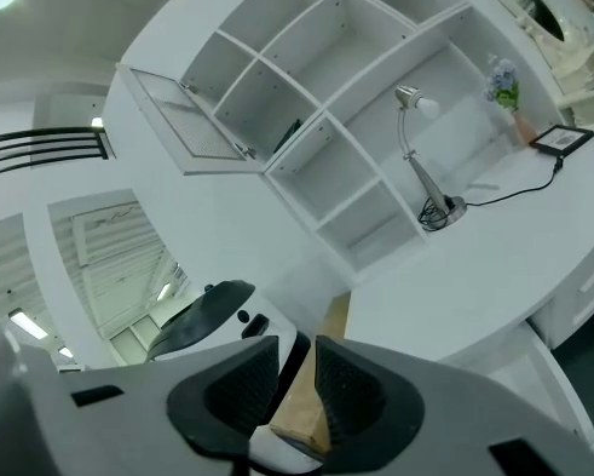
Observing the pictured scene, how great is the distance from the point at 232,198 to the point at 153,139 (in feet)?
2.980

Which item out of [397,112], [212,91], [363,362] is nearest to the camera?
[363,362]

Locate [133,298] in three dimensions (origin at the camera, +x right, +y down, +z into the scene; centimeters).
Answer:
(-432.7, 155.6, 369.0)

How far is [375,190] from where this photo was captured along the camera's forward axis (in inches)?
27.31

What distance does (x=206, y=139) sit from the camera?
443mm

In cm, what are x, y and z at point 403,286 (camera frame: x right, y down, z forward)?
(26.5, 11.8, 40.8)

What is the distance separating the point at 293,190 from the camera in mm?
654

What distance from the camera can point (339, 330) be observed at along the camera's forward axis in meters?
0.578

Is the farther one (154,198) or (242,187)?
(154,198)

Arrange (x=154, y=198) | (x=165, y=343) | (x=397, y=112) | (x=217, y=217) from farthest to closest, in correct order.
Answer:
(x=154, y=198) > (x=217, y=217) > (x=397, y=112) > (x=165, y=343)

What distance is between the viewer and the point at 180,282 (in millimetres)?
4766

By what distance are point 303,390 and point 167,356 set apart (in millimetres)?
458

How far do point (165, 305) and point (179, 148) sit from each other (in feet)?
21.080

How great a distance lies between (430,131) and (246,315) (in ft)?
3.304

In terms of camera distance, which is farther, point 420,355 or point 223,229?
point 223,229

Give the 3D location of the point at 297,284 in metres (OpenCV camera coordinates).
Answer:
(0.000, 0.247, 0.959)

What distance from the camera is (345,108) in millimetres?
535

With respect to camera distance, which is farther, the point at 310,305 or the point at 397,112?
the point at 310,305

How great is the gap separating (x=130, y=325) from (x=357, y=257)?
21.734ft

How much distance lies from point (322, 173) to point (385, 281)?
1.596 feet

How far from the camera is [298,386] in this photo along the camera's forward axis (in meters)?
0.429

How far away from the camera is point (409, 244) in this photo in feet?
1.825

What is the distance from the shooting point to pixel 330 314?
0.715 meters
